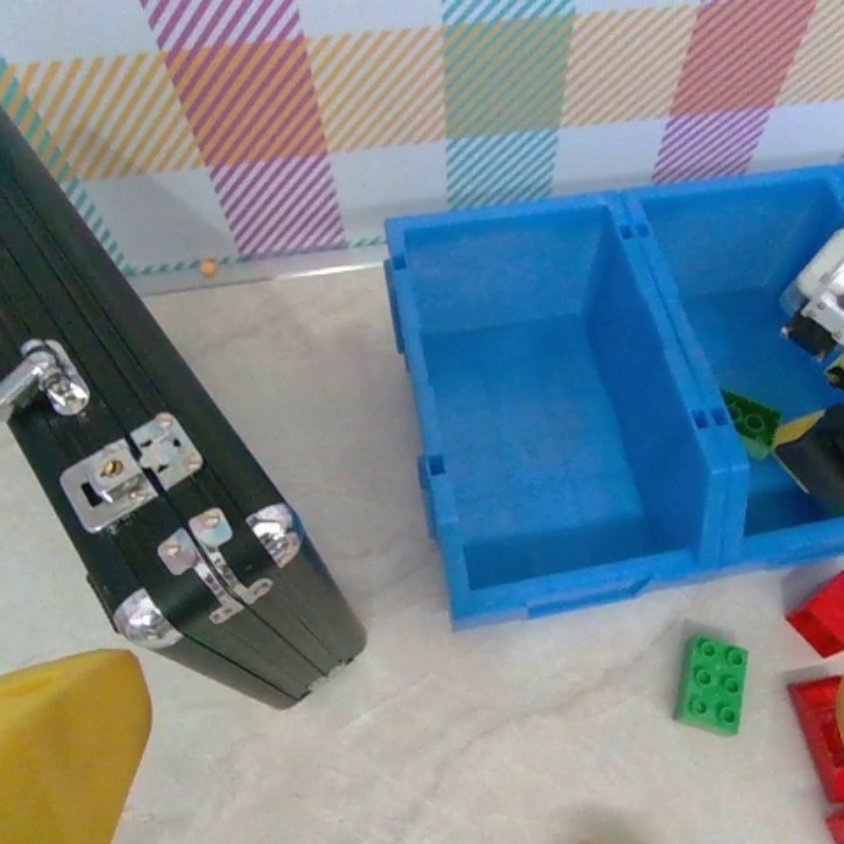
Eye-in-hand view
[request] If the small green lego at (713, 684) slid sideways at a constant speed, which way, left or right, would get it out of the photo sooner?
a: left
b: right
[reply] b
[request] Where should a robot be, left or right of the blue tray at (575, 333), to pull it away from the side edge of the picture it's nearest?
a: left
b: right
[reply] a
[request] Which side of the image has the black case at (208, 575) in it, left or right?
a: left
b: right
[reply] a
